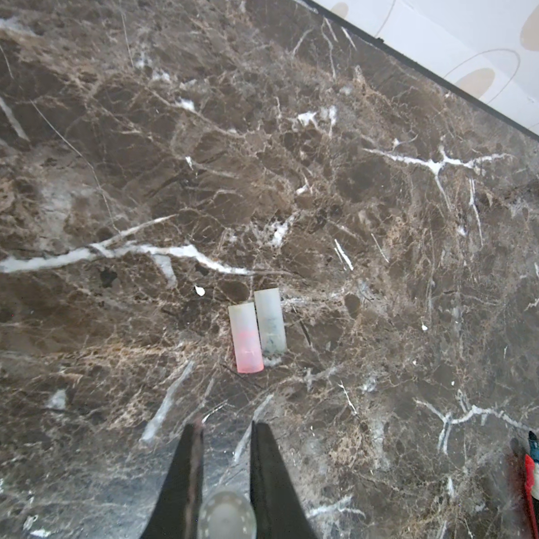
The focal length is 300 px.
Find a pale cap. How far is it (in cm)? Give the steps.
Position in the image: (226, 514)
Endpoints: (201, 514), (254, 514)
Apparent size = 254 − 201 = 53 px
Actual size ≈ 1.1 cm
Distance = focal length × actual size ÷ apparent size = 300 × 1.1 ÷ 53 = 6.2 cm
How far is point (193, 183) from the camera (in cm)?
17.9
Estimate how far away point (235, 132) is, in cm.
19.8
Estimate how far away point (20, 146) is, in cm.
14.2
